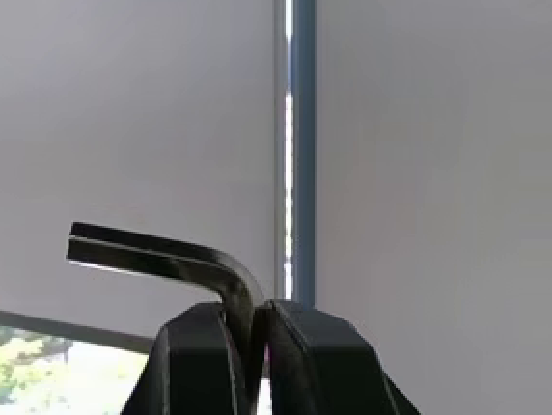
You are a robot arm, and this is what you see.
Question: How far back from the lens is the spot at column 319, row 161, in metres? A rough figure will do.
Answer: 0.85 metres.

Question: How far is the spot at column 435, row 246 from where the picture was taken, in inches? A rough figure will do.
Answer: 31 inches.

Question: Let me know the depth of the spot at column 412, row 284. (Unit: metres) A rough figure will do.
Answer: 0.80 metres.

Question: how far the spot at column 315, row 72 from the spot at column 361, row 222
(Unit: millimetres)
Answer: 167 millimetres.

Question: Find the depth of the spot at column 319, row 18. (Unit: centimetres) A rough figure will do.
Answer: 84 centimetres.

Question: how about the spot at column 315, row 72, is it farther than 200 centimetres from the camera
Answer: No.

